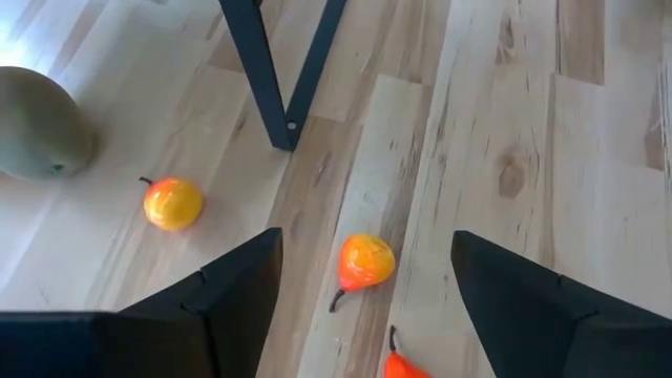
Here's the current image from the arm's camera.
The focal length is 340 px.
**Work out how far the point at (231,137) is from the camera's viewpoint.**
About 23.8cm.

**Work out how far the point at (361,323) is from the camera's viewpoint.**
About 20.3cm.

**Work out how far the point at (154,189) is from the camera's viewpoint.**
About 19.7cm.

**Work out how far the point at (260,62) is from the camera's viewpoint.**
About 14.7cm.

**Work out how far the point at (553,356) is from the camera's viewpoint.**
About 6.4cm.

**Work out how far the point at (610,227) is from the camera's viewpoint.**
About 23.2cm.

